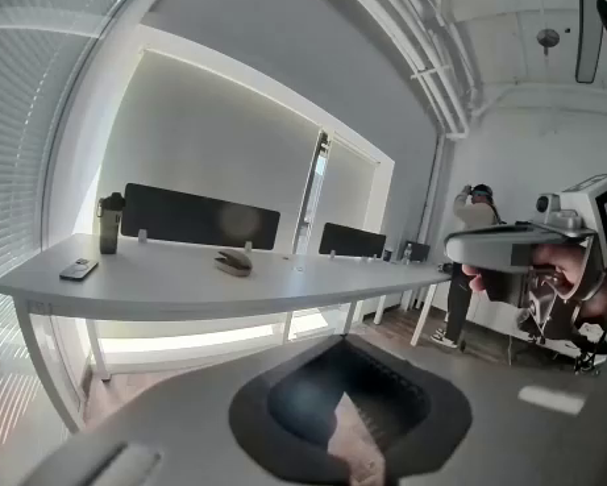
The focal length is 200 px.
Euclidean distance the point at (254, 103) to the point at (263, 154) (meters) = 0.35
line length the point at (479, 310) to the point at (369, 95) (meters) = 3.14
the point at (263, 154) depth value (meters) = 1.29
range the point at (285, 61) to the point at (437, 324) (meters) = 3.23
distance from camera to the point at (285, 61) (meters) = 1.05
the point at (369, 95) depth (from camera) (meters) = 1.56
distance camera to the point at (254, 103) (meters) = 1.16
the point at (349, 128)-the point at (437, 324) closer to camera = point at (349, 128)
